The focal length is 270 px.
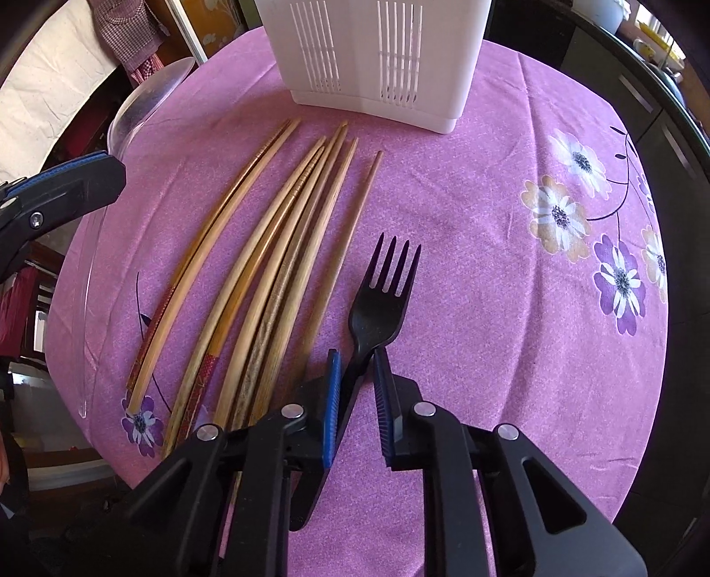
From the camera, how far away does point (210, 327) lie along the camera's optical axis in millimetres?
135

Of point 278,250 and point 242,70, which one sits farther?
point 242,70

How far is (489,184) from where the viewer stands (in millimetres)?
148

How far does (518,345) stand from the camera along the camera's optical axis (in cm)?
12.3

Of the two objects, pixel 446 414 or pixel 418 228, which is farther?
pixel 418 228

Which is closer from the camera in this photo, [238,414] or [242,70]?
[238,414]

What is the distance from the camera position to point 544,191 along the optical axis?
5.68 inches

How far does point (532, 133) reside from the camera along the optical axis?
159mm

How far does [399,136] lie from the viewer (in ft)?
0.54

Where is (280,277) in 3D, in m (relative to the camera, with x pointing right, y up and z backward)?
(-0.037, 0.008, -0.139)

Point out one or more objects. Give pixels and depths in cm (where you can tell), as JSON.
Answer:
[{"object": "spoon bowl", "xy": [147, 98]}, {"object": "purple flowered cloth", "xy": [510, 311], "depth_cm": 12.8}, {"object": "black plastic fork", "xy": [382, 302], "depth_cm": 13.3}]

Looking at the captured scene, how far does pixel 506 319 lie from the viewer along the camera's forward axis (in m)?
0.13

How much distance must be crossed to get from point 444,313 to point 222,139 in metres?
0.21

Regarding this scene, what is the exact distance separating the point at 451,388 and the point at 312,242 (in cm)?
10.3

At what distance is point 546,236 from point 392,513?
18.1 centimetres

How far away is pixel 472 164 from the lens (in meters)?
0.15

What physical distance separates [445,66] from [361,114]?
0.264 feet

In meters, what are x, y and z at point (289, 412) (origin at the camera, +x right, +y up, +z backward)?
(-0.019, -0.037, -0.077)
